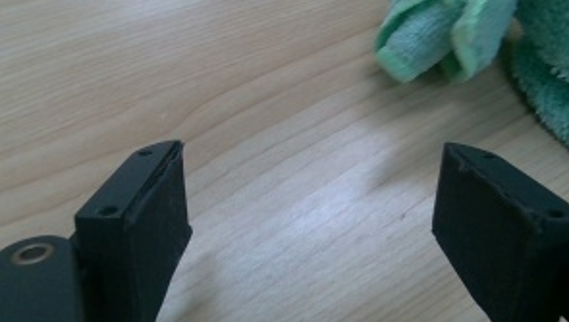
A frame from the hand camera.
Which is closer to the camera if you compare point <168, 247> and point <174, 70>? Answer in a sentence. In the comparison between point <168, 247> and point <174, 70>, the closer to the camera is point <168, 247>.
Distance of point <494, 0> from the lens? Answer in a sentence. The distance between the camera and point <494, 0> comes out to 13.0 cm.
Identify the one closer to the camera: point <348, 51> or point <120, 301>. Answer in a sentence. In this photo, of point <348, 51> and point <120, 301>, the one closer to the camera is point <120, 301>.
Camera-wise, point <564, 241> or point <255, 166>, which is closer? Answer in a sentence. Weighing point <564, 241> against point <255, 166> for camera distance, the nearer is point <564, 241>.
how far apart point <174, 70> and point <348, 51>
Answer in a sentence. The distance of point <174, 70> from point <348, 51> is about 7.2 cm.
